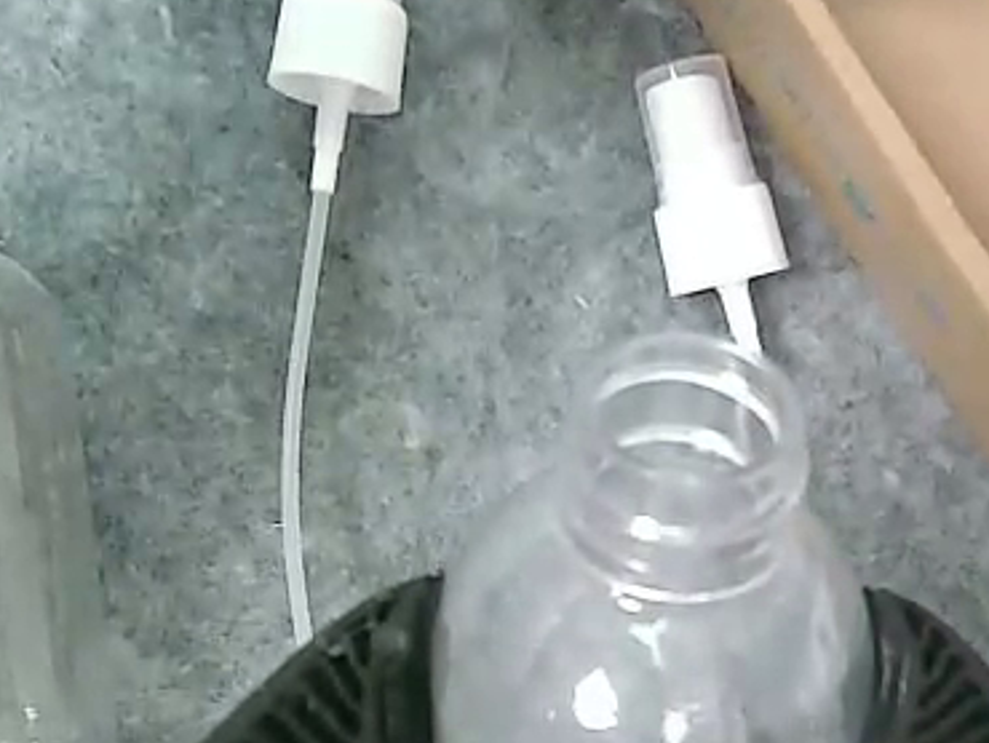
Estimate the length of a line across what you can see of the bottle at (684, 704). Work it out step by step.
True size ≈ 4.4 cm
Edge pixels: (437, 704), (867, 704)
Size in the image = 867 - 437 = 430 px
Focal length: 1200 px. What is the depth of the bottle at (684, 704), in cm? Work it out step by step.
Distance = focal length × true size / size in the image = 1200 × 4.4 / 430 = 12.3 cm
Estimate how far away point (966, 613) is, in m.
0.248
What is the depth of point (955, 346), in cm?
21.5
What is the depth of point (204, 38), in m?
0.227
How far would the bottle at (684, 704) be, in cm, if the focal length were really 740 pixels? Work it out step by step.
Distance = focal length × true size / size in the image = 740 × 4.4 / 430 = 7.6 cm
